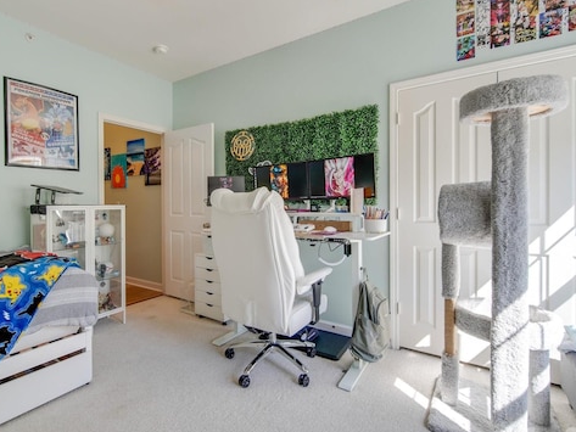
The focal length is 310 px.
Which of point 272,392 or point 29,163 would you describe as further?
point 29,163

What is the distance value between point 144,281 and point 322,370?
3071 mm

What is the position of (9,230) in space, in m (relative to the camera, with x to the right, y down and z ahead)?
(-2.38, 0.12, 2.39)

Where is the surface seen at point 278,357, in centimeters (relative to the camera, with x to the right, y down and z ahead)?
(-9, 107, 239)

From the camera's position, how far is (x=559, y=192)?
7.03ft

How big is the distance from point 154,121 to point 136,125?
0.85 feet

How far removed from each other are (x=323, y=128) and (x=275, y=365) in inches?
79.1

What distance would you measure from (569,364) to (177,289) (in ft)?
11.2

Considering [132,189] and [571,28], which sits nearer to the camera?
[571,28]

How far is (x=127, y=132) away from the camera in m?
4.24

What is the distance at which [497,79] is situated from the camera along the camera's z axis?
228 cm

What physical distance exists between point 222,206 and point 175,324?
5.64 feet

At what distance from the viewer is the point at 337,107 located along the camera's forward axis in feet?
9.26

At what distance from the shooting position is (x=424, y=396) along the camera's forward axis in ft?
6.57

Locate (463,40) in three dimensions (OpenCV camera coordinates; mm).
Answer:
(1241, -1269, 2352)

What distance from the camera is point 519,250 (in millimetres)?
1495

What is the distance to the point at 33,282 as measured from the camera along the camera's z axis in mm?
1594

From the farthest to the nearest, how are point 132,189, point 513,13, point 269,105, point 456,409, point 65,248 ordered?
point 132,189
point 269,105
point 65,248
point 513,13
point 456,409

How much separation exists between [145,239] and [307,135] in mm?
2812

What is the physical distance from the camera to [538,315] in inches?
66.4

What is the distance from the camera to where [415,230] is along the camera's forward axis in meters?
2.55

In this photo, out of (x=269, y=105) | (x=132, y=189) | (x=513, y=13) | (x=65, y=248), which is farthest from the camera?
(x=132, y=189)

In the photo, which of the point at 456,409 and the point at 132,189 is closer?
the point at 456,409
